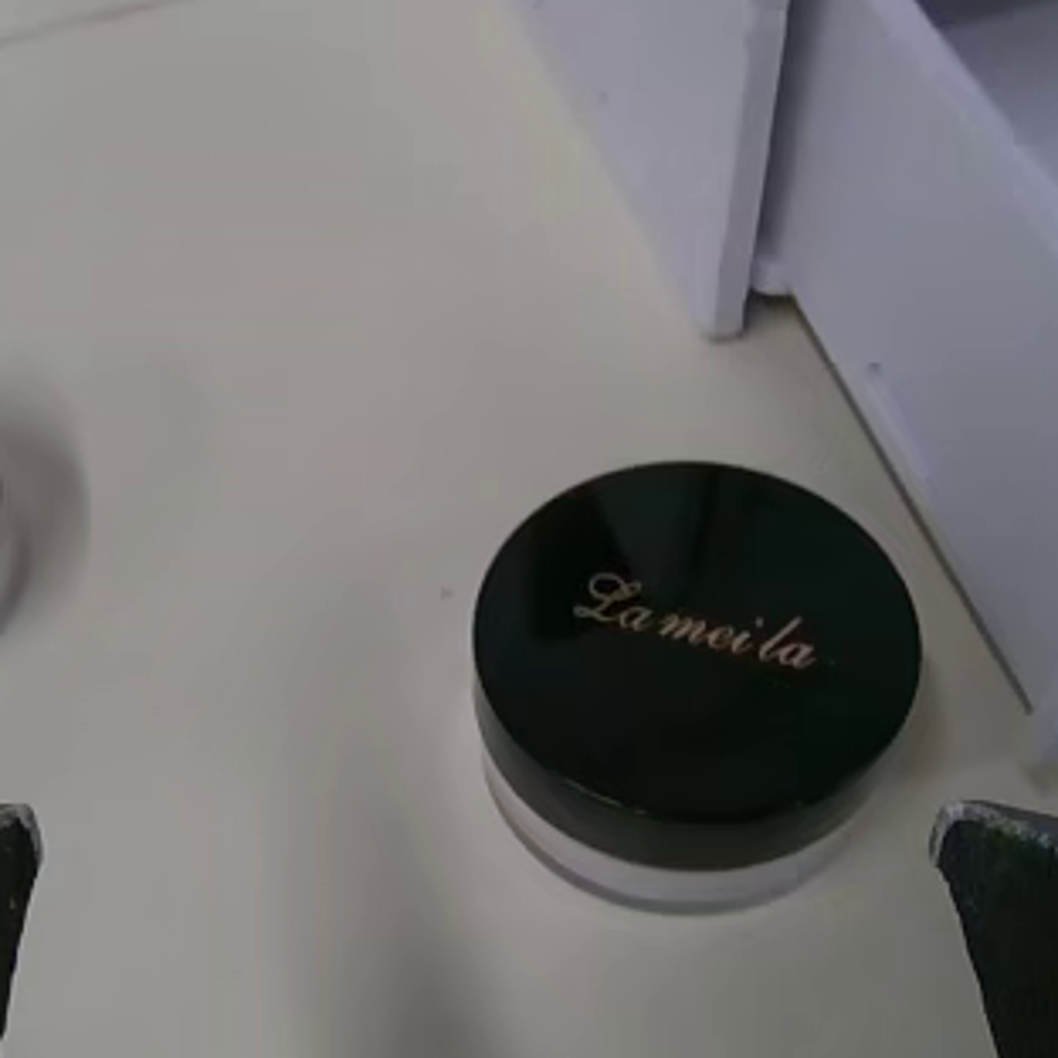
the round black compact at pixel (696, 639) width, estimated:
0.050 metres.
